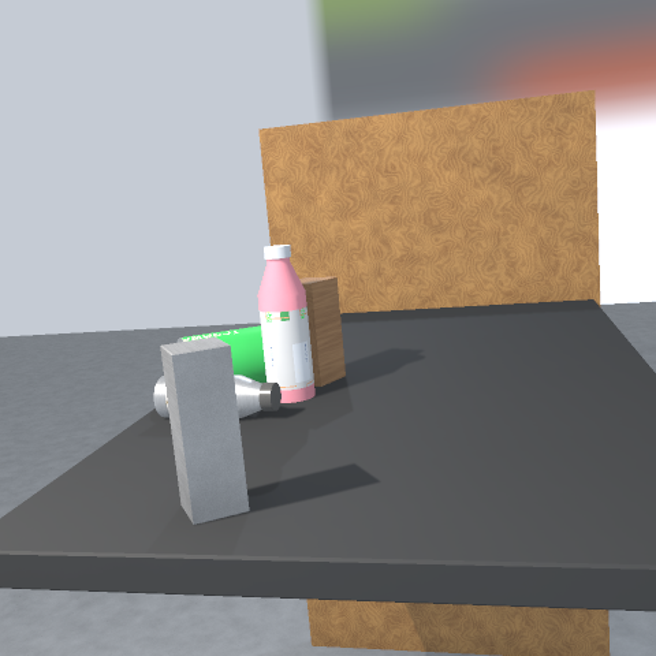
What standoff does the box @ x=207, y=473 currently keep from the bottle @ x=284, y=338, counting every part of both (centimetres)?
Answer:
25.6
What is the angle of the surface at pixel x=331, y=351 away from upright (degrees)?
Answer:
0
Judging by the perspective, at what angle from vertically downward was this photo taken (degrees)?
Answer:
80
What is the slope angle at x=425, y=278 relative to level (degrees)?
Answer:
90
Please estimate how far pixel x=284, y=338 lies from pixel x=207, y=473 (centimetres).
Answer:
31.0
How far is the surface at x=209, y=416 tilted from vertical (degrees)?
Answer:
0
